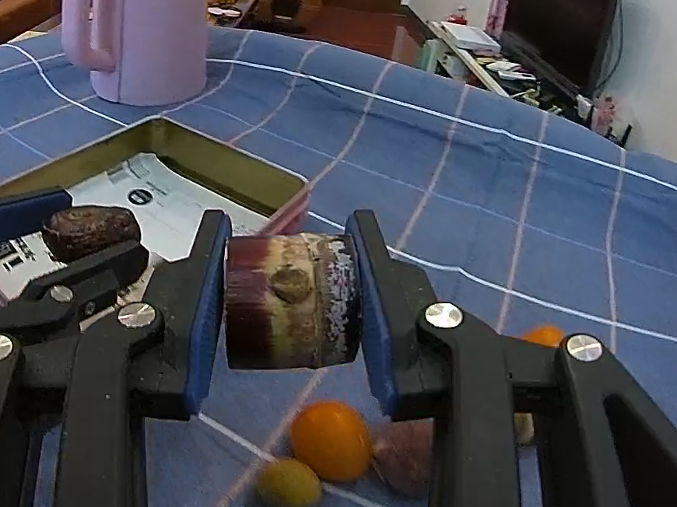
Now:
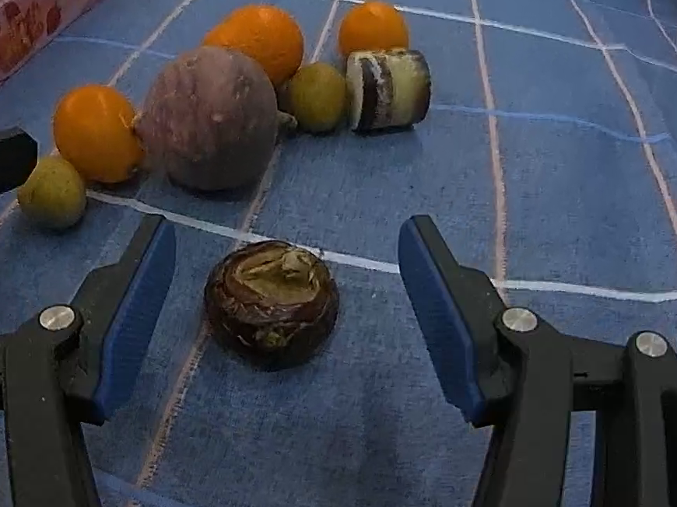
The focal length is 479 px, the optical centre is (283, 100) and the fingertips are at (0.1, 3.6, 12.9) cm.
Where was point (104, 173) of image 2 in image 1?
[337, 477]
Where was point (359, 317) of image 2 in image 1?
out of view
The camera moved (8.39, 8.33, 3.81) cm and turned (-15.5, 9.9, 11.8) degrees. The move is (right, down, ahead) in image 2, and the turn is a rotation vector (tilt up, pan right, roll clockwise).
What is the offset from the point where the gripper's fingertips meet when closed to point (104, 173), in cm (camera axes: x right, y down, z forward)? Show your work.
Same point in image 1: (337, 477)
Lens distortion: too large to triangulate
Depth by eye ≈ 16.2 cm
Right of the camera ≈ -6.4 cm
Down from the camera ≈ 2.6 cm
From the fingertips = (right, down, depth) - fingertips = (-6.4, 2.6, 16.2) - (0.1, 3.6, 12.9) = (-6.5, -1.0, 3.3) cm
Would closing now pinch that exact spot? no
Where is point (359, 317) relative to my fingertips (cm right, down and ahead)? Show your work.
Same point in image 1: out of view, so can't triangulate
Depth by eye ≈ 13.3 cm
Right of the camera ≈ 2.3 cm
Down from the camera ≈ 6.6 cm
From the fingertips = (right, down, depth) - fingertips = (2.3, 6.6, 13.3) - (0.1, 3.6, 12.9) = (2.2, 3.0, 0.4) cm
Would closing now pinch that exact spot? no
